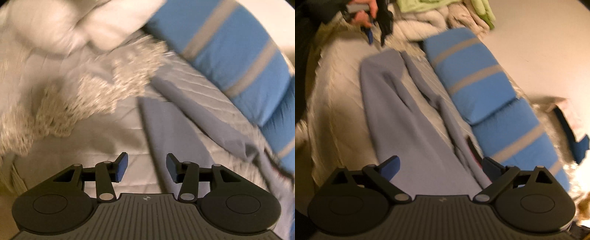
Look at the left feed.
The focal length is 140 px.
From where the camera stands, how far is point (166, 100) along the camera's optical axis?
310mm

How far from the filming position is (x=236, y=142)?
11.74 inches

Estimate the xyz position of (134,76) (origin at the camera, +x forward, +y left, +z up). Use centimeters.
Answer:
(28.6, 2.7, 10.5)

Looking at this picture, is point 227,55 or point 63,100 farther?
point 227,55

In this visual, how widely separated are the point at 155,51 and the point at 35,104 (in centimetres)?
33.9

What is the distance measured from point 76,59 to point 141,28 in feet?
0.873

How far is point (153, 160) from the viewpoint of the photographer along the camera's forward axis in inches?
8.63

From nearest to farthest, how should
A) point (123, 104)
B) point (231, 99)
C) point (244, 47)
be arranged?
1. point (123, 104)
2. point (244, 47)
3. point (231, 99)

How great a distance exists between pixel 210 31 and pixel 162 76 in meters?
0.226

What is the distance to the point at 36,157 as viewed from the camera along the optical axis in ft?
0.495

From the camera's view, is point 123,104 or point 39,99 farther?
point 123,104

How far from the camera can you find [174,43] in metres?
0.390

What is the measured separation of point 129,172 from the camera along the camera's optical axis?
0.639ft

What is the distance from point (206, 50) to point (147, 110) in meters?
0.299

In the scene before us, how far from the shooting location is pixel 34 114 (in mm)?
162

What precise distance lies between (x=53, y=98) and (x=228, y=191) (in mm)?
246

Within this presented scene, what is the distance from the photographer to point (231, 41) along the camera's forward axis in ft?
1.031

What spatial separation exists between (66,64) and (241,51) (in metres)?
0.508

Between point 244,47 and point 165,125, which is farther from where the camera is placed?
point 244,47

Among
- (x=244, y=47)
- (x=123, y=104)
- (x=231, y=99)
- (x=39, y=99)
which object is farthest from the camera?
(x=231, y=99)

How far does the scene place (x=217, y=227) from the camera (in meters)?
0.038

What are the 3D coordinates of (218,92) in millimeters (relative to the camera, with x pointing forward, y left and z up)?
(437, -259, 114)

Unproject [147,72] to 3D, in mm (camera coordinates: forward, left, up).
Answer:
(319, -2, 127)
